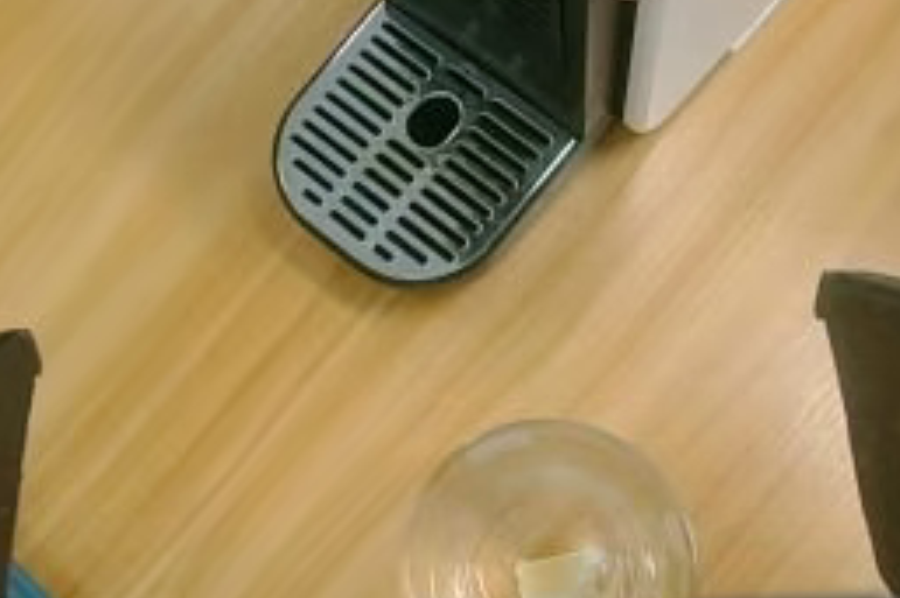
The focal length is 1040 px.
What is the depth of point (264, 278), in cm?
35.9
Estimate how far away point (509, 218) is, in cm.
32.7
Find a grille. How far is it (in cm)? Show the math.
Position in the image: (414, 162)
Edges: (310, 86), (505, 230)
Size in pixels = sqrt((505 - 310)**2 + (230 - 86)**2) = 242 px
True size ~ 8.2 cm
Distance from the camera = focal length * true size / size in pixels = 1040 * 8.2 / 242 = 35.2 cm
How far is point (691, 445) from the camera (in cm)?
33.2
